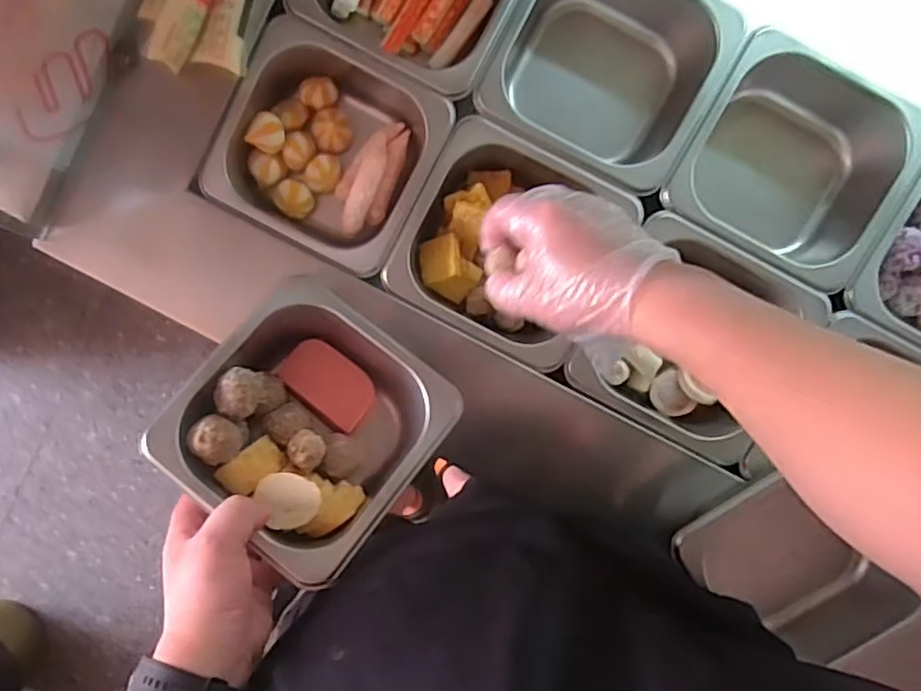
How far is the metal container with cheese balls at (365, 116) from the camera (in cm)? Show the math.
Opposite edges: (233, 97), (419, 193)
Physical span ~ 18.3 cm
Apparent span = sqrt((419 - 233)**2 + (193 - 97)**2) = 209 px
Focal length ~ 670 px
Distance from the camera = focal length * physical span / apparent span = 670 * 18.3 / 209 = 58.7 cm
